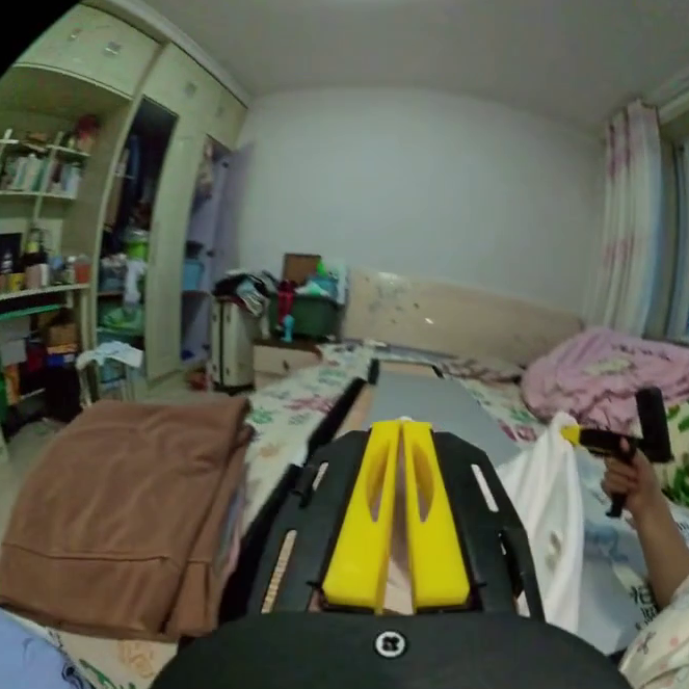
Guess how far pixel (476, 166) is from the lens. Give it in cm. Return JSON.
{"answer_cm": 287.4}

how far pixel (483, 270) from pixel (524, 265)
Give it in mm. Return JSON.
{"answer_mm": 475}

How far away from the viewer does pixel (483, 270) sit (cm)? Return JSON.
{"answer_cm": 297.1}

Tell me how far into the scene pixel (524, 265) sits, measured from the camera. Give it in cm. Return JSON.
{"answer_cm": 283.9}

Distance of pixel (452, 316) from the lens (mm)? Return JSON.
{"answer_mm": 3017}

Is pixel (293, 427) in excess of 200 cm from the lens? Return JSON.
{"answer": false}

